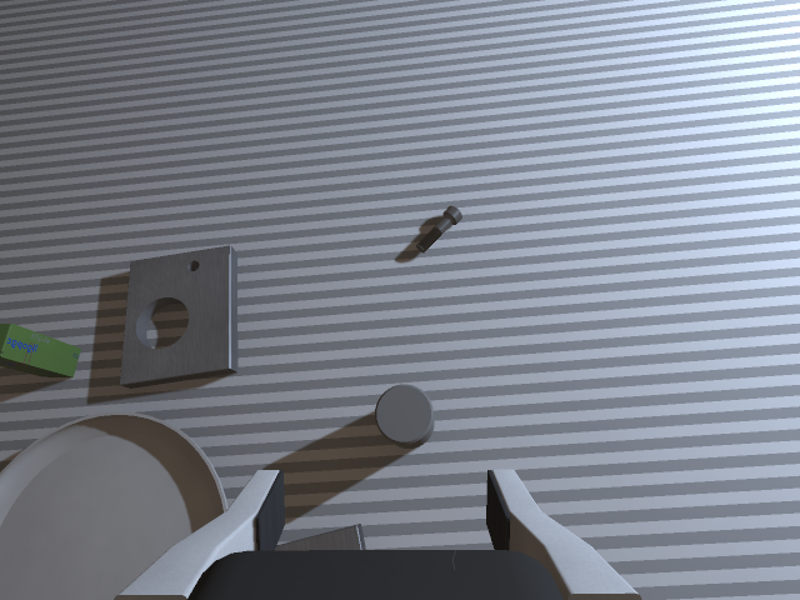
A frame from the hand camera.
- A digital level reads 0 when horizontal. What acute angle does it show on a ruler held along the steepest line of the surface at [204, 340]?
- 0°
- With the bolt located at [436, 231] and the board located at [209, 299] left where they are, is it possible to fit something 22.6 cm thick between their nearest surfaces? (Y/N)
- N
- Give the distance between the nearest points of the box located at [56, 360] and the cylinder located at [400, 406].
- 21.0 cm
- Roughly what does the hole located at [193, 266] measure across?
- 0.8 cm
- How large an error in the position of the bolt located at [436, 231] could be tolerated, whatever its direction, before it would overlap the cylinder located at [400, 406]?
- 9.6 cm
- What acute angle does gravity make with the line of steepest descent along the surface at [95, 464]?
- 90°
